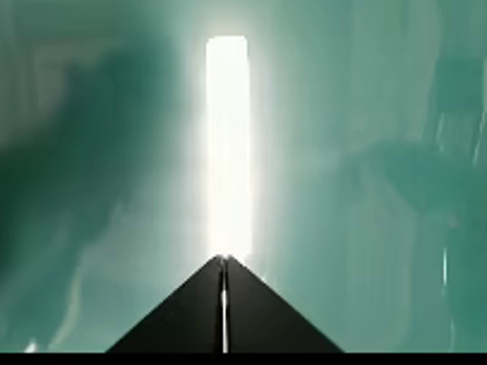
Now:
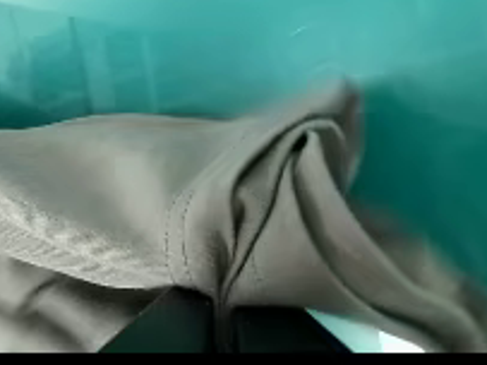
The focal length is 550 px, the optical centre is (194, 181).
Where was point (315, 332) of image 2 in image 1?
on the gripper
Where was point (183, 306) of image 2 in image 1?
on the gripper
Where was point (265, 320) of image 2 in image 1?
on the gripper
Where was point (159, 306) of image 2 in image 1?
on the gripper
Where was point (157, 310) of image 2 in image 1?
on the gripper
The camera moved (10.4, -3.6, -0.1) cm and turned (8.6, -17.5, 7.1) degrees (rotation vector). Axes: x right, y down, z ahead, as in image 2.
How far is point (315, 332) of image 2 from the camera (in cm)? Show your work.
In image 1: it moves with the camera, so can't triangulate
Depth by eye ≈ 13.4 cm
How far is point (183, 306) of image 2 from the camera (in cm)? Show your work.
In image 1: it moves with the camera, so can't triangulate
Depth by eye ≈ 15.1 cm
